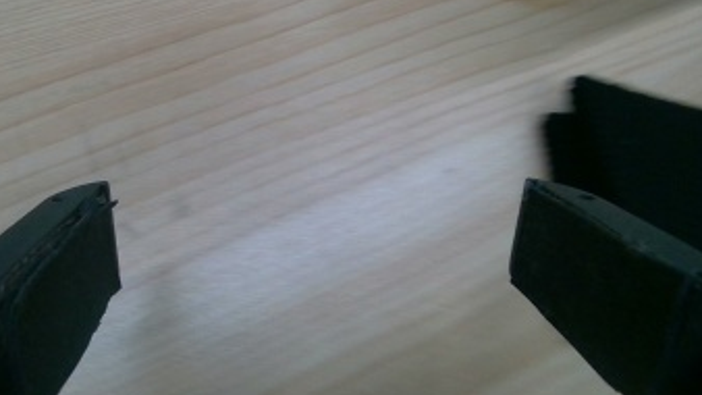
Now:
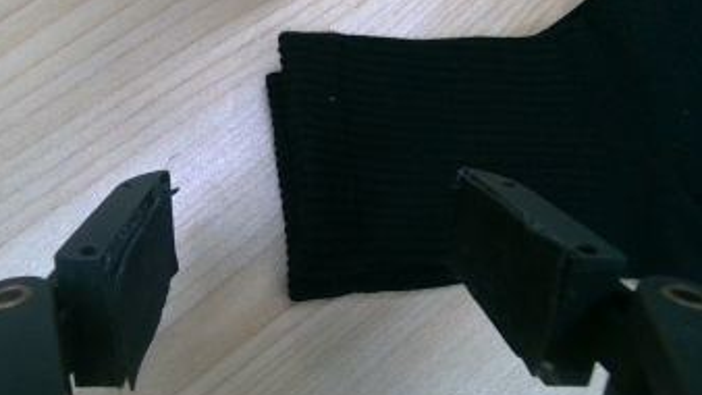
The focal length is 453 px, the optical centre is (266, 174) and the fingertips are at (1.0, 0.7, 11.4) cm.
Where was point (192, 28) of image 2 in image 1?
[469, 63]
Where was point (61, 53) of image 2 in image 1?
[347, 62]
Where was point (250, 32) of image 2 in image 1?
[524, 76]
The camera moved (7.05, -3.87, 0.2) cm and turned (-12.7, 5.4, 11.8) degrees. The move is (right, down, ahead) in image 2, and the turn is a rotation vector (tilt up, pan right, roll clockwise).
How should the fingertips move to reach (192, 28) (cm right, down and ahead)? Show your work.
Same point in image 1: (469, 63)
Lens distortion: small
With the camera's turn undone = (469, 63) rotated by (12.7, -5.4, -11.8) degrees = (397, -83)
Parallax in x = 397 − 192 = 205 px
Pixels from centre = 397 − 266 = 131 px
Depth = (focal length × move right − pixels from centre × move ahead) ÷ parallax = (453 × 7.05 − 131 × 0.2) ÷ 205 = (3193.65 − 26.2) ÷ 205 = 3167.45 ÷ 205 = 15.5 cm
Right of the camera = (x − centre x) × depth ÷ focal length = (192 − 266) × 15.5 ÷ 453 = -2.5 cm
Down from the camera = (y − centre y) × depth ÷ focal length = (28 − 174) × 15.5 ÷ 453 = -5.0 cm
From the fingertips = (right, down, depth) − fingertips = (-2.5, -5.0, 15.5) − (1.0, 0.7, 11.4) = (-3.5, -5.7, 4.1) cm
Between the fingers? no
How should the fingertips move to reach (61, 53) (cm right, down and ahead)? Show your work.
Same point in image 1: (347, 62)
Lens distortion: small
With the camera's turn undone = (347, 62) rotated by (12.7, -5.4, -11.8) degrees = (272, -62)
Parallax in x = 272 − 61 = 211 px
Pixels from centre = 272 − 266 = 6 px
Depth = (focal length × move right − pixels from centre × move ahead) ÷ parallax = (453 × 7.05 − 6 × 0.2) ÷ 211 = (3193.65 − 1.2) ÷ 211 = 3192.45 ÷ 211 = 15.1 cm
Right of the camera = (x − centre x) × depth ÷ focal length = (61 − 266) × 15.1 ÷ 453 = -6.8 cm
Down from the camera = (y − centre y) × depth ÷ focal length = (53 − 174) × 15.1 ÷ 453 = -4.0 cm
From the fingertips = (right, down, depth) − fingertips = (-6.8, -4.0, 15.1) − (1.0, 0.7, 11.4) = (-7.8, -4.7, 3.7) cm
Between the fingers? no
